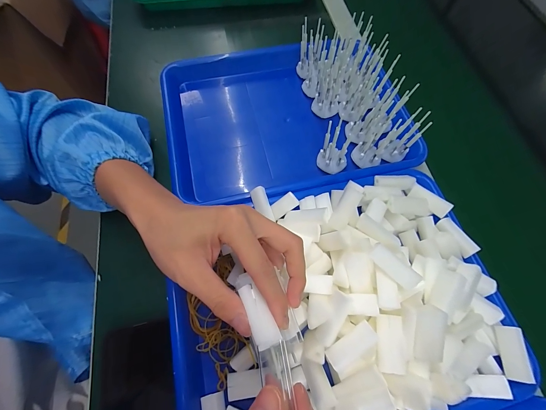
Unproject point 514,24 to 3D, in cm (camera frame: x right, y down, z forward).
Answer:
(105.2, -78.7, 110.2)

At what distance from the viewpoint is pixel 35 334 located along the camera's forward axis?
218 millimetres

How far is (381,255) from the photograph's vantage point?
9.03 inches

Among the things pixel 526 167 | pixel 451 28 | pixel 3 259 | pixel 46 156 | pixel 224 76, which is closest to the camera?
pixel 3 259

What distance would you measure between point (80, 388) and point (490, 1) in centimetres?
187.9

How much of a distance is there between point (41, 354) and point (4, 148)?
0.26m

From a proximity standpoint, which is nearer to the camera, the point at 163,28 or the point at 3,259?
the point at 3,259

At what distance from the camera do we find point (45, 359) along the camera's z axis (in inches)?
13.05

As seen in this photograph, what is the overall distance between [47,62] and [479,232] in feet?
5.61

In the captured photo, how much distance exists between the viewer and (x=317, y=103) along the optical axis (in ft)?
1.22

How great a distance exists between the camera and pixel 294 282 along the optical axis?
7.93 inches

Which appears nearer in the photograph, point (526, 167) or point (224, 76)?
point (224, 76)

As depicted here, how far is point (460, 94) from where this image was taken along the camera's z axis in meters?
0.93

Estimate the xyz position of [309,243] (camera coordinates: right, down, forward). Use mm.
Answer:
(38, 40, 259)

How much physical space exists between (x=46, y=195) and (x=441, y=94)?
3.634 ft

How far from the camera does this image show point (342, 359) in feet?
0.71

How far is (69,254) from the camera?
286 millimetres

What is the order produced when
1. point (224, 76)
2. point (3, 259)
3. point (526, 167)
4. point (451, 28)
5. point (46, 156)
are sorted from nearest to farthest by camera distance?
point (3, 259) → point (46, 156) → point (224, 76) → point (526, 167) → point (451, 28)

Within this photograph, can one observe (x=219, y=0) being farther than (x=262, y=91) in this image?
Yes

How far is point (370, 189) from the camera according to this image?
0.971ft

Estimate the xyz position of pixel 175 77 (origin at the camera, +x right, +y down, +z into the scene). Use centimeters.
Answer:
(-14.9, -19.5, 38.7)

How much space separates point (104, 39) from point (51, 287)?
3.518ft

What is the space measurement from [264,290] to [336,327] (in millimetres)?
89
